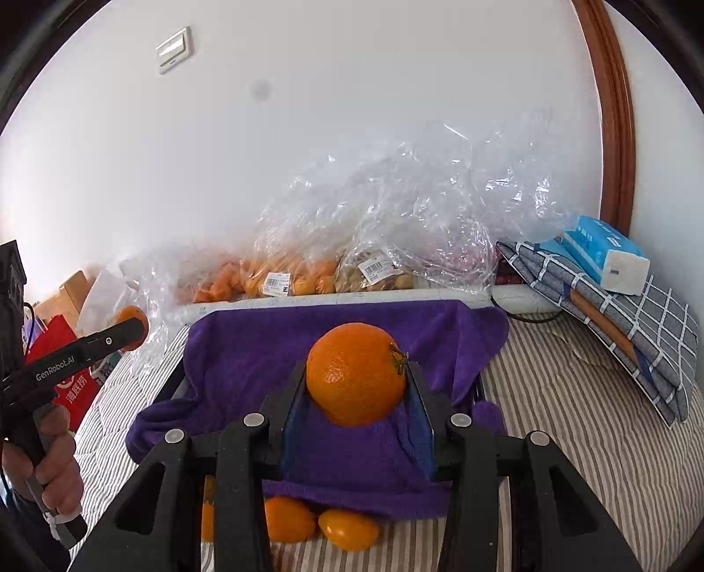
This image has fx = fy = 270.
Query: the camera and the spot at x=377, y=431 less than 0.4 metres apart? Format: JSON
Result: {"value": true}
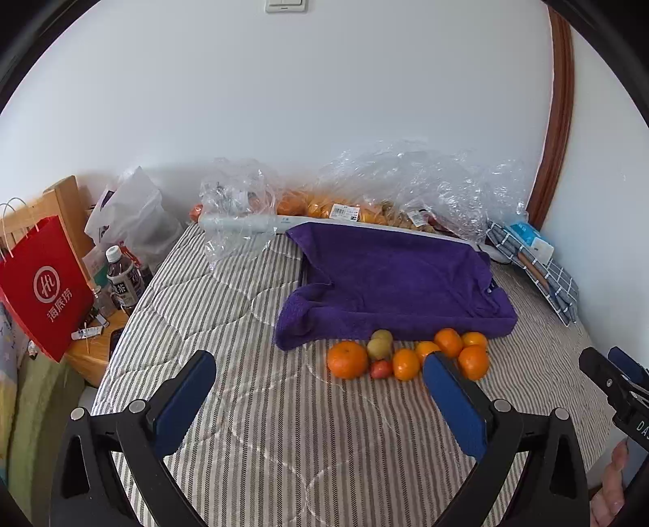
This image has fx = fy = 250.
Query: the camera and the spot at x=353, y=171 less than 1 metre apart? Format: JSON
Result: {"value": true}
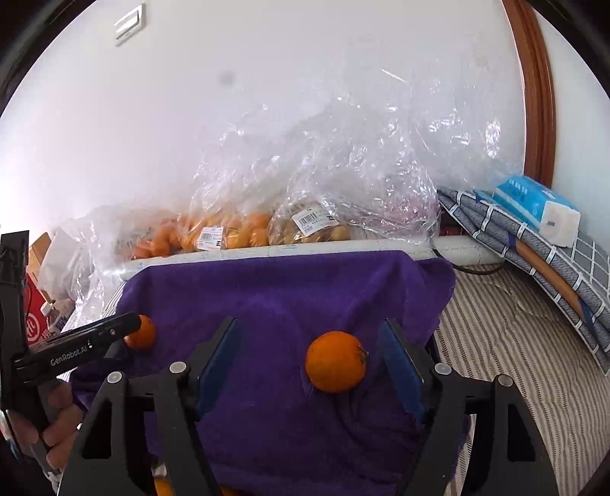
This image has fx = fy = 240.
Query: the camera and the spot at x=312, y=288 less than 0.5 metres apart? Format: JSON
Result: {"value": true}
